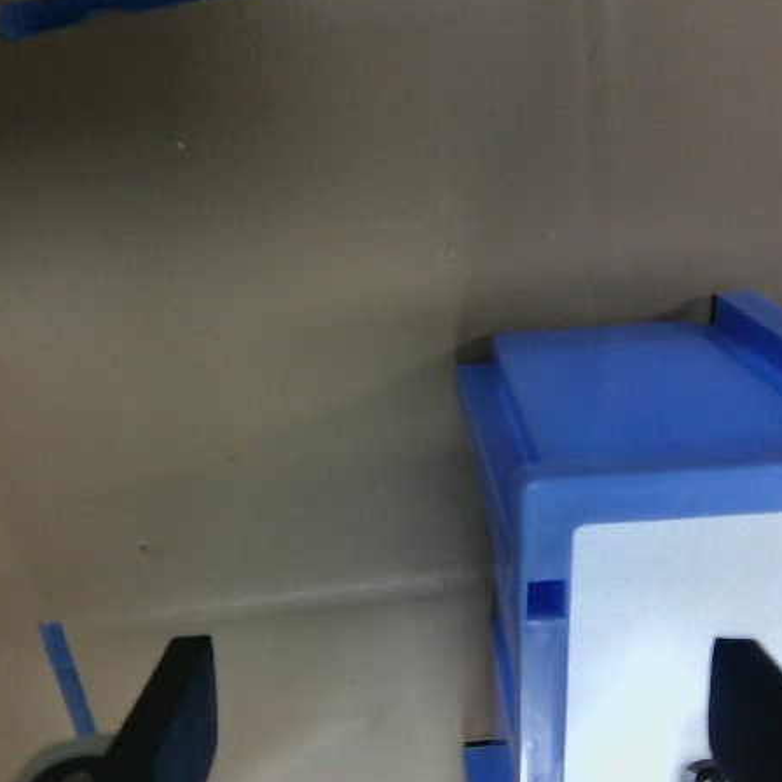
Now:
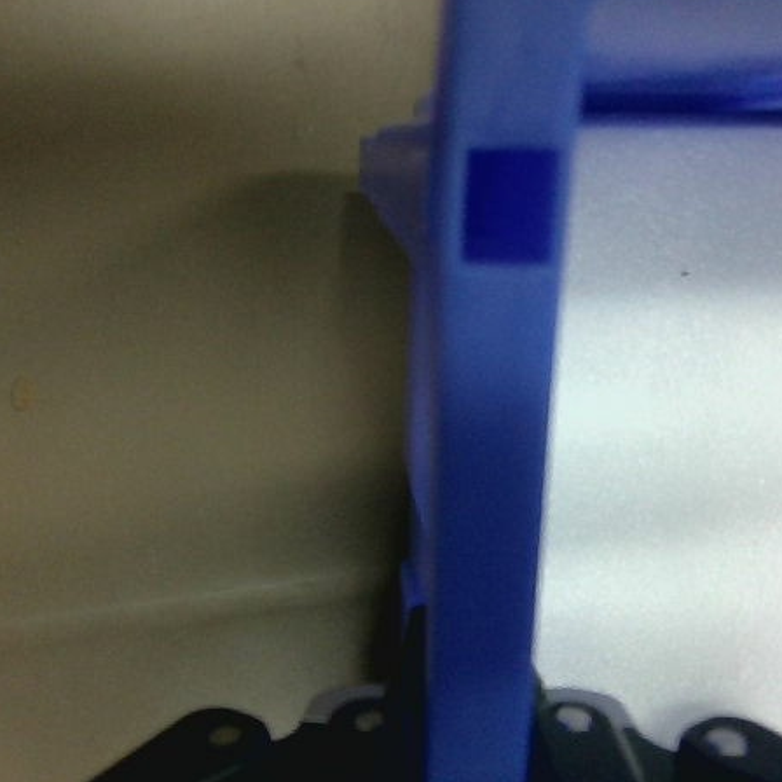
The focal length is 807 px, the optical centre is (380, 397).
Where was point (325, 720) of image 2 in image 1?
on the gripper
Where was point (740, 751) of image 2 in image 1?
on the gripper
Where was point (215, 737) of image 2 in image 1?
on the gripper
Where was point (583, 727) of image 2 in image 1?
on the gripper
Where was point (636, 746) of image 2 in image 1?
on the gripper
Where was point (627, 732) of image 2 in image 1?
on the gripper
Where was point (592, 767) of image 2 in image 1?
on the gripper
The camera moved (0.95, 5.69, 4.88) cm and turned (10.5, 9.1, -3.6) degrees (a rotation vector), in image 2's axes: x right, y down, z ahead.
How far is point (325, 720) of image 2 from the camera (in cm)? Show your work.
Same point in image 1: it moves with the camera, so can't triangulate
Depth by eye ≈ 11.5 cm
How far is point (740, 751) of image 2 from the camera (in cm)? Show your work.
Same point in image 1: it moves with the camera, so can't triangulate
Depth by eye ≈ 10.5 cm
